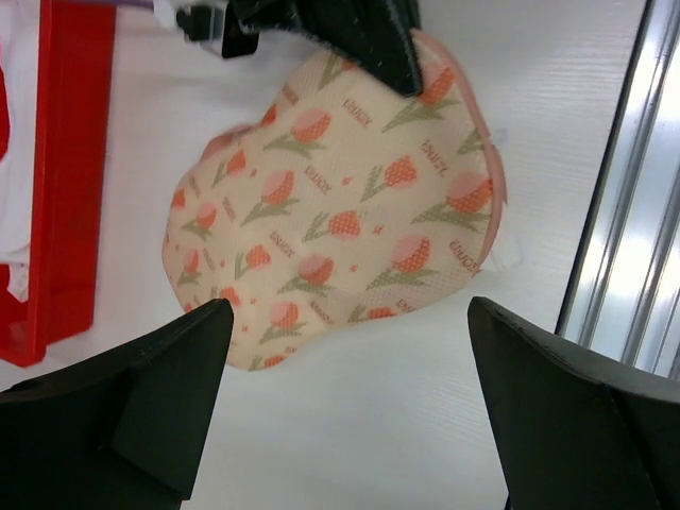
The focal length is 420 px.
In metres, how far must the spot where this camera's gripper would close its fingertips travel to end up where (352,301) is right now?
0.145

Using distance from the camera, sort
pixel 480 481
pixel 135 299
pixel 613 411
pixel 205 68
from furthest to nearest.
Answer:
pixel 135 299
pixel 205 68
pixel 480 481
pixel 613 411

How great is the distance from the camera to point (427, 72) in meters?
0.228

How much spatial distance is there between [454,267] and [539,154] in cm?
12.1

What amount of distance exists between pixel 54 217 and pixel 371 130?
0.323 m

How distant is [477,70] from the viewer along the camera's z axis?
0.309 m

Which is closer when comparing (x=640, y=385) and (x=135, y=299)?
(x=640, y=385)

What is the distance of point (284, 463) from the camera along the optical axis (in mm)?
399

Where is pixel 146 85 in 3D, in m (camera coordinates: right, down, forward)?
(-0.200, -0.170, 0.412)

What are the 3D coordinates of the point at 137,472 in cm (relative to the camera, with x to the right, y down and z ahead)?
(-4.4, 4.5, 8.6)

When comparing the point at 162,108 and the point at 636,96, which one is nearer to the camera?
the point at 636,96

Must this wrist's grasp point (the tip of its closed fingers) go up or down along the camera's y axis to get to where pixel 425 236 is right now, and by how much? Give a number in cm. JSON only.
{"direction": "up", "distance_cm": 3.1}

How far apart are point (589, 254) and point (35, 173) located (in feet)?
1.526

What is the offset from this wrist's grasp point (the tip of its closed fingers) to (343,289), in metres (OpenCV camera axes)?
(-0.002, 0.005, 0.144)

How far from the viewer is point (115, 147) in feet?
1.419

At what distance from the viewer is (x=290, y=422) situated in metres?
0.392

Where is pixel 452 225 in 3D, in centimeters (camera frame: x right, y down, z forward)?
(6.2, -1.7, 24.3)

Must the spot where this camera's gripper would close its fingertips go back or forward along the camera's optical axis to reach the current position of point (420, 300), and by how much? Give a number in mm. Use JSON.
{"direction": "forward", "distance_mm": 120}

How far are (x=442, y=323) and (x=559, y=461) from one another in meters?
0.253

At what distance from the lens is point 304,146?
10.86 inches

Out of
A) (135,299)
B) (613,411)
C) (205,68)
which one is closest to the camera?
(613,411)

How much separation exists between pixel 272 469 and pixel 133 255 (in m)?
0.262

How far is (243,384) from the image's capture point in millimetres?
406

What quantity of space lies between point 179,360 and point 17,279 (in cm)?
50.3

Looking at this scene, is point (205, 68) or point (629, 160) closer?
point (629, 160)

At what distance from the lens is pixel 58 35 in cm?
35.8

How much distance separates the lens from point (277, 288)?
1.045ft
